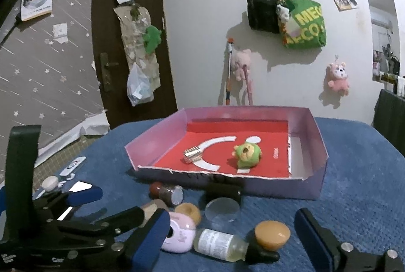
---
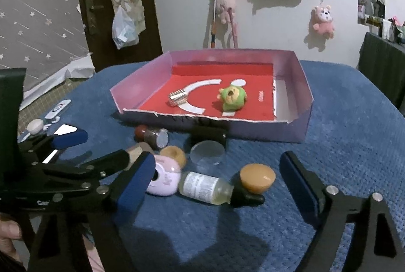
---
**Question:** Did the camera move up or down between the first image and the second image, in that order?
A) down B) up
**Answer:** A

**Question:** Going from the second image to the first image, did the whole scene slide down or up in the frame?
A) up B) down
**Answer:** B

